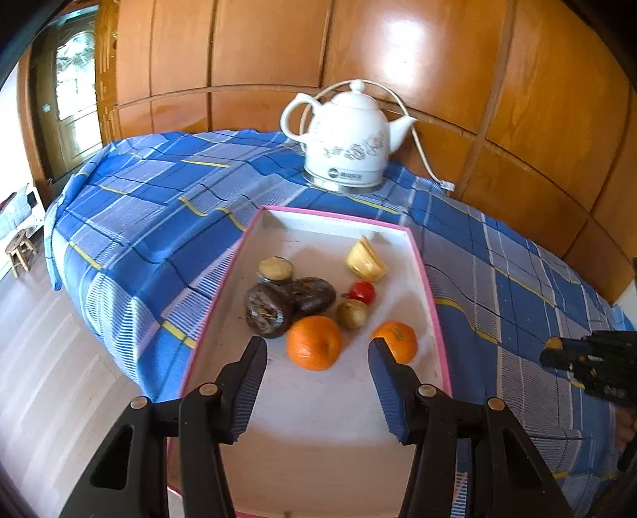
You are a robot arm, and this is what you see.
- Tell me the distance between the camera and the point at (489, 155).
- About 39.8 centimeters.
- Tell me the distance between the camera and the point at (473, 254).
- About 33.2 centimeters.
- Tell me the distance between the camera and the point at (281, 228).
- About 30.4 centimeters.
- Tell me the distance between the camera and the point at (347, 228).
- About 30.0 centimeters.
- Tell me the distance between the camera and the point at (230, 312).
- About 21.1 centimeters.
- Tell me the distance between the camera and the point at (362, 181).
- About 39.2 centimeters.
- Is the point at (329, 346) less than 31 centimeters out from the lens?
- Yes.
